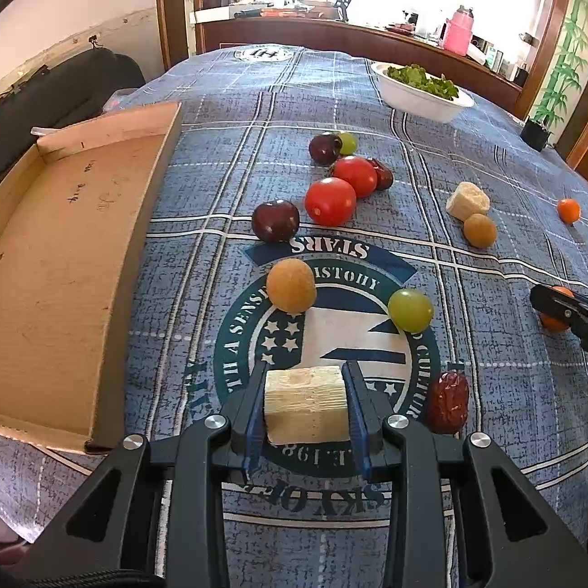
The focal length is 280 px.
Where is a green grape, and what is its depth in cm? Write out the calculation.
Position in the image: (410, 309)
Edge pixels: (402, 330), (418, 290)
Size in pixels = √((418 − 402)² + (330 − 290)²) = 43 px
Physical size ≈ 2.3 cm
Distance = focal length × physical size ÷ size in pixels = 280 × 2.3 ÷ 43 = 15.0 cm
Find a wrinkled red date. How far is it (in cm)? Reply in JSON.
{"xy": [446, 417], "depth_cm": 11.0}
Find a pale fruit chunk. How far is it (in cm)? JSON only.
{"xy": [305, 400], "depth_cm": 9.9}
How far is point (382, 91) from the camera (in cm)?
29.8
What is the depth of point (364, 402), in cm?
9.1
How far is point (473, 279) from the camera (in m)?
0.172
